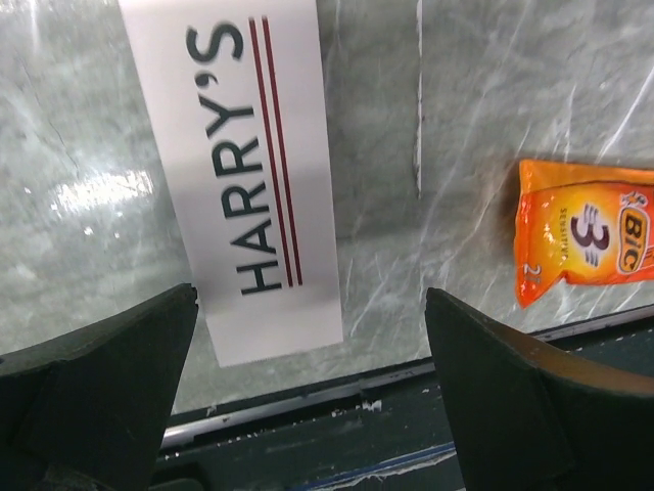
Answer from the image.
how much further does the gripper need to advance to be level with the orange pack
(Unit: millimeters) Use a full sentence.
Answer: The approach depth from the fingertips to the orange pack is about 46 millimeters.
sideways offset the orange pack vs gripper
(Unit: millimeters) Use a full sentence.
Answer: I need to move sideways to line up with the orange pack, and the move is 129 millimeters to the right.
